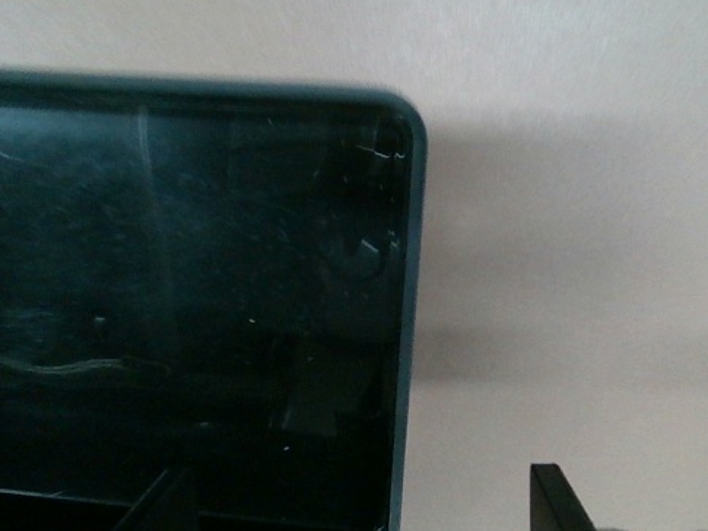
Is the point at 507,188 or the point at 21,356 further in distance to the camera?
the point at 21,356

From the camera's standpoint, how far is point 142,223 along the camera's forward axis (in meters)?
0.266

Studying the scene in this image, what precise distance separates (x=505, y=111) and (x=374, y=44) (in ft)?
0.208

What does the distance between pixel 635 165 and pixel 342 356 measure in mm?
159

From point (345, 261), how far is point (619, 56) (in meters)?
0.147

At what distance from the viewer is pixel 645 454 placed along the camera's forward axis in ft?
0.903

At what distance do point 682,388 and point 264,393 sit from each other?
20.5 cm

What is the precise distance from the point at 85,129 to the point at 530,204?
0.650 feet

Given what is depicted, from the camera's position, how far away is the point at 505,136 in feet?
0.799

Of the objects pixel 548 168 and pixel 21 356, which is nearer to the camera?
pixel 548 168

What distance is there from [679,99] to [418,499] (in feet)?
0.774

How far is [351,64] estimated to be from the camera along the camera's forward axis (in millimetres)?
246

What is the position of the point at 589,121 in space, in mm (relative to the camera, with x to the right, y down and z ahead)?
(101, -62, 236)

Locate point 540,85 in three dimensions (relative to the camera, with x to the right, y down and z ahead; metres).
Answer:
(0.080, -0.077, 0.235)

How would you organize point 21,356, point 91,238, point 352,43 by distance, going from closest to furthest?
point 352,43 → point 91,238 → point 21,356

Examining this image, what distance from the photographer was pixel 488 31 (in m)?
0.232

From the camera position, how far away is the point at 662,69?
225 millimetres

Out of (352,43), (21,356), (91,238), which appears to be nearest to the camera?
(352,43)

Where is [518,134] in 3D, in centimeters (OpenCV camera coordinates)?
(7.2, -5.7, 24.2)

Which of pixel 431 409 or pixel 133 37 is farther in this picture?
pixel 431 409

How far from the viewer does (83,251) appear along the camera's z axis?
274 mm

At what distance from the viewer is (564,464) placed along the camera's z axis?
0.932ft

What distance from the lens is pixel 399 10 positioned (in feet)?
0.775
